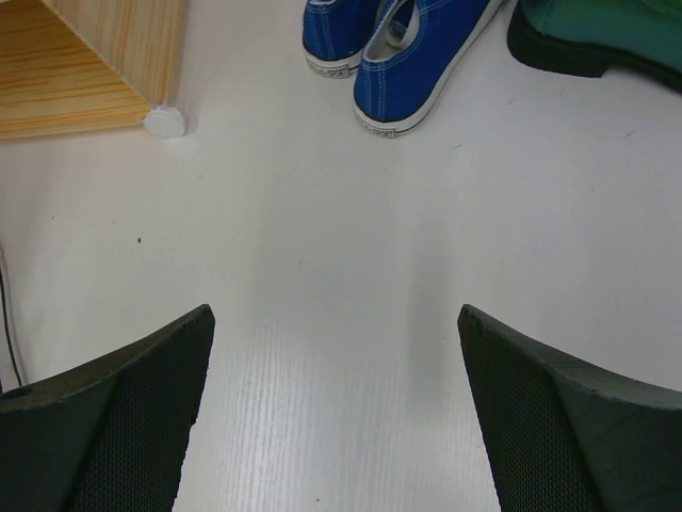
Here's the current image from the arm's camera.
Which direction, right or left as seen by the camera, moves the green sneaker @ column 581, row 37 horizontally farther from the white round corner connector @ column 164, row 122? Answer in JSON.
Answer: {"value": "right"}
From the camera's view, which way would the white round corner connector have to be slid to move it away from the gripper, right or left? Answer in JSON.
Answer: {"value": "left"}
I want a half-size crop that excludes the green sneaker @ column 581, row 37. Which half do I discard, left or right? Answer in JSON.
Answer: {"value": "right"}
